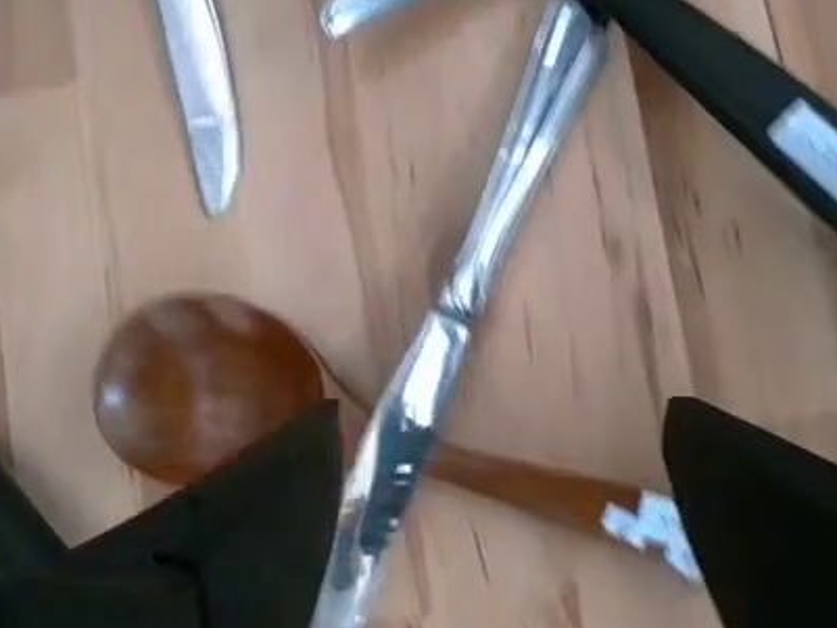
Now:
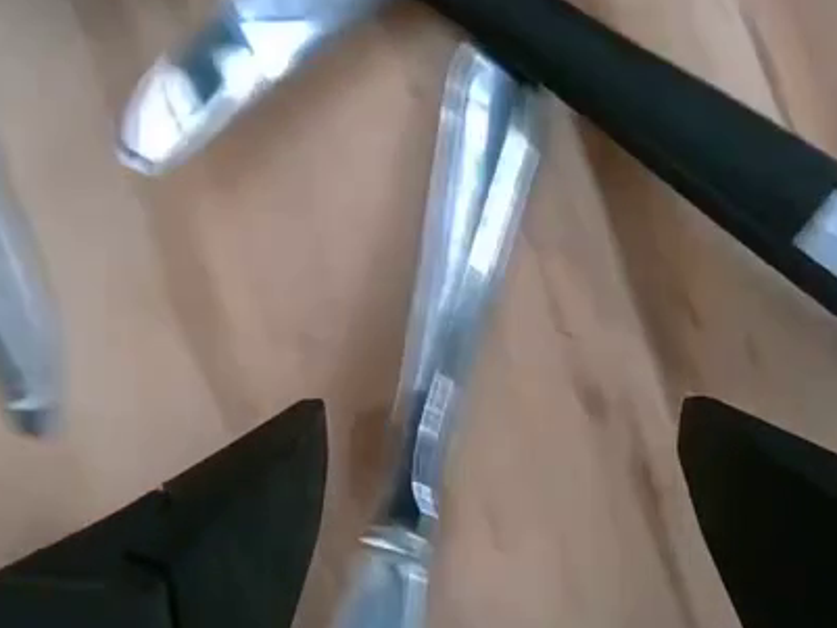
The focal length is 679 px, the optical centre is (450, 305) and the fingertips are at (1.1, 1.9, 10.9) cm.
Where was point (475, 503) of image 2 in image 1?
[515, 308]
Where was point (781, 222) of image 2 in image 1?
[759, 116]
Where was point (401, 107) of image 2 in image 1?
[508, 28]
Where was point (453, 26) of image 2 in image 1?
out of view
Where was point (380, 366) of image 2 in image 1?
[464, 207]
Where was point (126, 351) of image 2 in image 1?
[288, 173]
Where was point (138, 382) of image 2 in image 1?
[293, 195]
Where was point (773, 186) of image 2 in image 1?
[755, 92]
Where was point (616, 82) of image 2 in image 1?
[659, 13]
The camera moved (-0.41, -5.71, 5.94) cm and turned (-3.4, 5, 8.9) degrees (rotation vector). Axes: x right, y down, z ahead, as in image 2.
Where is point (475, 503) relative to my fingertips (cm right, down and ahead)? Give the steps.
Same point in image 1: (515, 308)
Lens distortion: small
With the camera's turn undone = (515, 308) rotated by (3.4, -5, -8.9) degrees = (452, 262)
Shift in y = 262 - 503 = -241 px
Pixels from centre = 262 - 305 = -43 px
Depth = (focal length * move down - pixels from centre * move ahead) / shift = (679 * (-5.71) - (-43) * 5.94) / (-241) = (-3877.09 - (-255.42)) / (-241) = -3621.67 / (-241) = 15.0 cm
Right of the camera = (x - centre x) * depth / focal length = (475 - 450) * 15.0 / 679 = 0.6 cm
Down from the camera = (y - centre y) * depth / focal length = (503 - 305) * 15.0 / 679 = 4.4 cm
From the fingertips = (right, down, depth) - fingertips = (0.6, 4.4, 15.0) - (1.1, 1.9, 10.9) = (-0.5, 2.5, 4.1) cm
Is that point where the fingertips would close? no
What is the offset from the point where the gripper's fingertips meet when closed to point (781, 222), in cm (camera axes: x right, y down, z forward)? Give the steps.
Same point in image 1: (759, 116)
Lens distortion: small
With the camera's turn undone = (759, 116) rotated by (3.4, -5, -8.9) degrees = (661, 38)
Shift in y = 38 - 222 = -184 px
Pixels from centre = 38 - 305 = -267 px
Depth = (focal length * move down - pixels from centre * move ahead) / shift = (679 * (-5.71) - (-267) * 5.94) / (-184) = (-3877.09 - (-1585.98)) / (-184) = -2291.11 / (-184) = 12.5 cm
Right of the camera = (x - centre x) * depth / focal length = (781 - 450) * 12.5 / 679 = 6.1 cm
Down from the camera = (y - centre y) * depth / focal length = (222 - 305) * 12.5 / 679 = -1.5 cm
From the fingertips = (right, down, depth) - fingertips = (6.1, -1.5, 12.5) - (1.1, 1.9, 10.9) = (5.0, -3.4, 1.6) cm
Is that point where the fingertips would close? no
